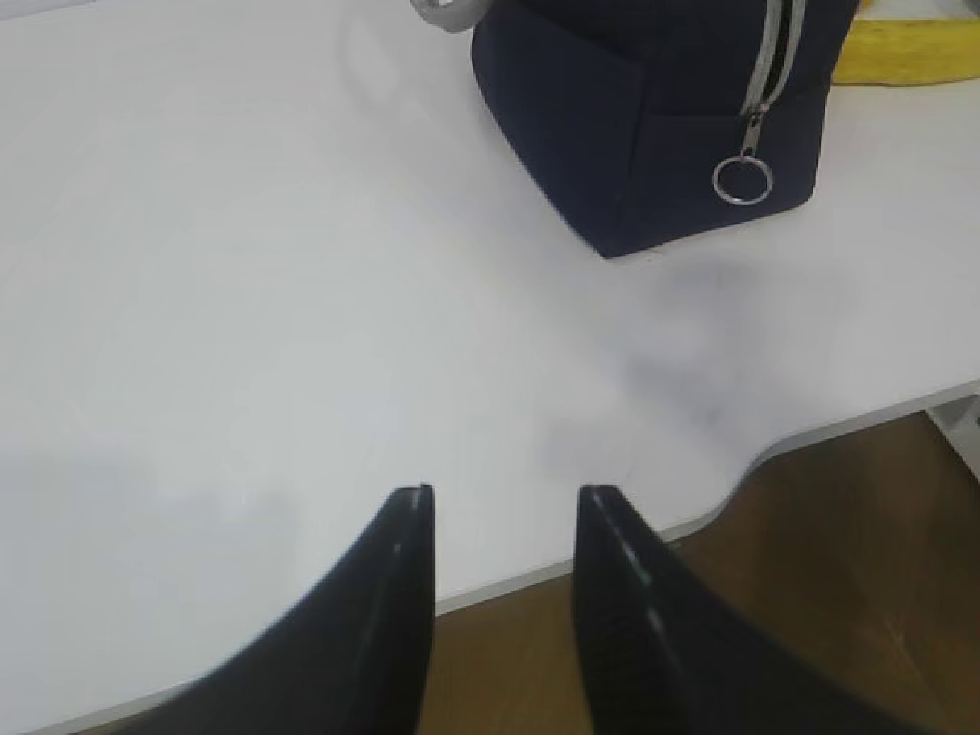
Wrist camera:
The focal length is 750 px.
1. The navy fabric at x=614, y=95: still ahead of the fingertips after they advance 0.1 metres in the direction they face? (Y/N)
Y
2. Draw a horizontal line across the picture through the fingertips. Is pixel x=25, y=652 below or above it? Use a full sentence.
Pixel x=25, y=652 appears below the fingertips in the picture.
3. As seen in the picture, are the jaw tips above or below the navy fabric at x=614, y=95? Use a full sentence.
In the picture, the jaw tips are below the navy fabric at x=614, y=95.
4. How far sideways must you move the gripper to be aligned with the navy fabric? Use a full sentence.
The sideways correction needed to align the end effector with the navy fabric is 0.057 metres to the right.
